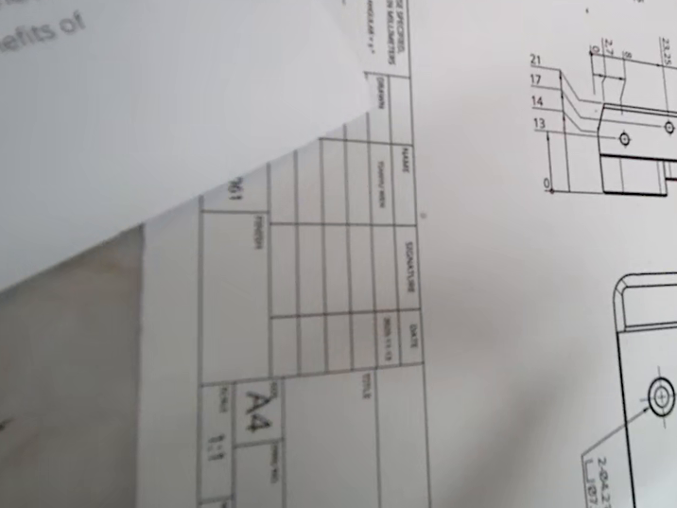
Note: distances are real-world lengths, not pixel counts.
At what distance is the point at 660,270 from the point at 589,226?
0.074ft

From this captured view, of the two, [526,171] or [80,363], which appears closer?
[80,363]

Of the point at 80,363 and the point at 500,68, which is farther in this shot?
the point at 500,68

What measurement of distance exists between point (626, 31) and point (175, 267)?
115 millimetres

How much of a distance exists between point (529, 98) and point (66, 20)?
0.09 metres

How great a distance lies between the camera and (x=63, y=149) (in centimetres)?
11.4

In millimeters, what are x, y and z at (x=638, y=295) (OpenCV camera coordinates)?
(71, 10, 138)

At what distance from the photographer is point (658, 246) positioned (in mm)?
141

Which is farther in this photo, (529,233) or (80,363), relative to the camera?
(529,233)

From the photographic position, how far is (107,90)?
116 mm

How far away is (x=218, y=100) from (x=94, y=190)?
0.078ft

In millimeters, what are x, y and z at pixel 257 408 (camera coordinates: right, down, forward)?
(-12, 24, 117)

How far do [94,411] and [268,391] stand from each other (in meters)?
0.03

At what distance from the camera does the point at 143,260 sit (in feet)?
0.38

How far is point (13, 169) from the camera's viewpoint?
11.2 cm

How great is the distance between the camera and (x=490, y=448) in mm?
125

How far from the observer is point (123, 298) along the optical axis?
0.11 m

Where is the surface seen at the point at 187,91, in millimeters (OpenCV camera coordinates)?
(-24, -27, 119)

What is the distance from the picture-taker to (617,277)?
0.14 metres

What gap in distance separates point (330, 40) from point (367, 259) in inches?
1.61

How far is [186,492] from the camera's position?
11.3cm
